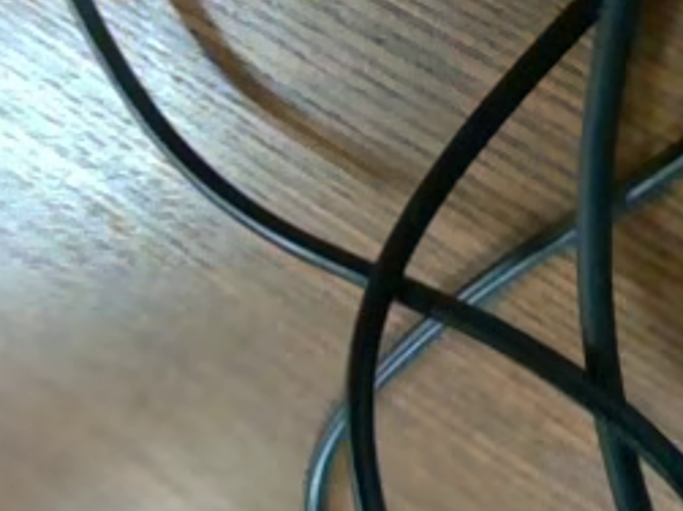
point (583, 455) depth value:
12 centimeters.
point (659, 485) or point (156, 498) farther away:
Point (156, 498).
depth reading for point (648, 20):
10 centimeters.
